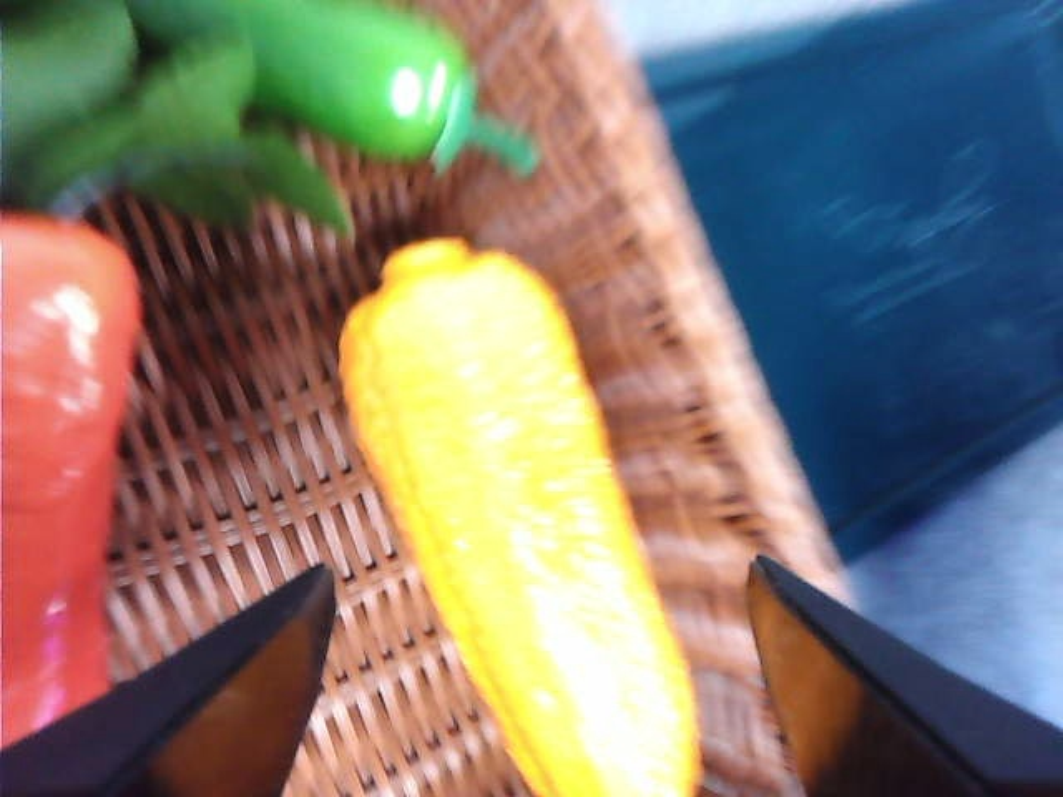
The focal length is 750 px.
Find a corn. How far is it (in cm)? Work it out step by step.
Pixel: (514, 567)
Opposite edges: (419, 567), (622, 496)
Apparent size = √((622 - 419)² + (567 - 496)²) = 215 px
True size ≈ 4.4 cm
Distance = focal length × true size / apparent size = 750 × 4.4 / 215 = 15.3 cm
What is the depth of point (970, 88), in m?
0.293
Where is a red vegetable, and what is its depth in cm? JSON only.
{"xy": [50, 465], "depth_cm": 12.8}
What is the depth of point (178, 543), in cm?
16.5
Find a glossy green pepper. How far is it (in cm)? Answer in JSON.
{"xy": [341, 67], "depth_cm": 15.2}
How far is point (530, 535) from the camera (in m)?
0.146
